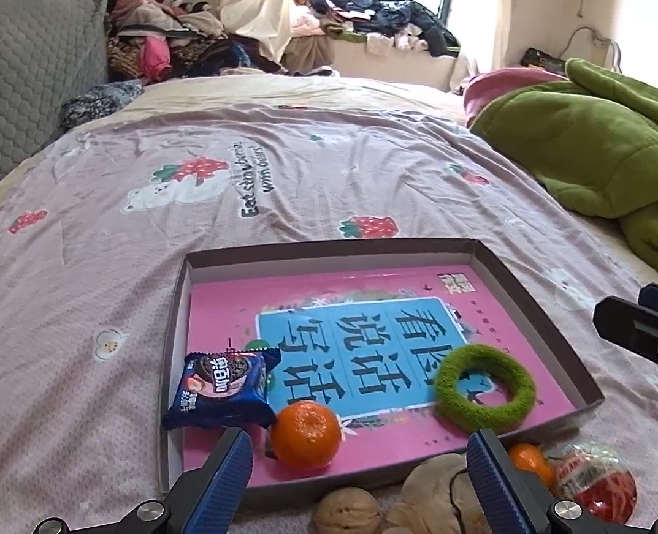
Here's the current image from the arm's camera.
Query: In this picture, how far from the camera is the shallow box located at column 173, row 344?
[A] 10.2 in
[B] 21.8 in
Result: A
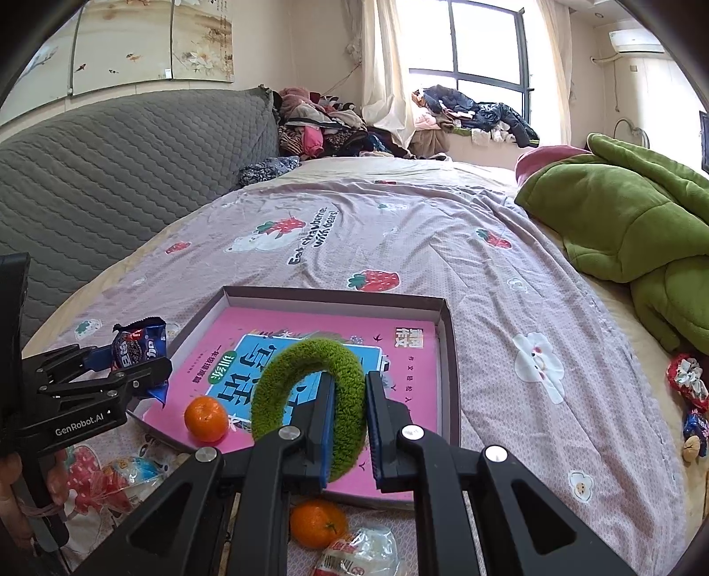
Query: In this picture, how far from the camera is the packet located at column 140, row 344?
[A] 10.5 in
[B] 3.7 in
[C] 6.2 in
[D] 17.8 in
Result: C
